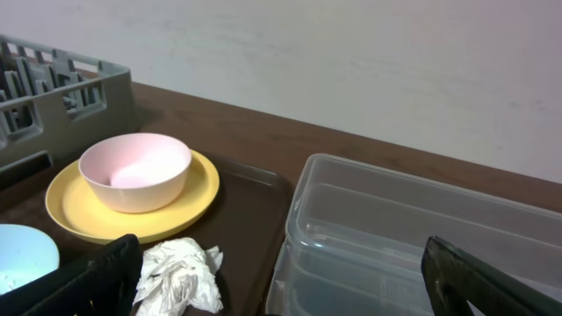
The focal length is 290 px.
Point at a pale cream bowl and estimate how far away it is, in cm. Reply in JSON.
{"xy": [133, 166], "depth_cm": 36.4}
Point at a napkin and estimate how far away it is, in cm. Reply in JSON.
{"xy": [176, 285], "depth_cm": 22.6}
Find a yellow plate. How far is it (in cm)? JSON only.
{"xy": [98, 224], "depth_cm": 29.4}
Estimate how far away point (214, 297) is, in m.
0.218
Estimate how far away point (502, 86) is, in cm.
49.2
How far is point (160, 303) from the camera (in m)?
0.217
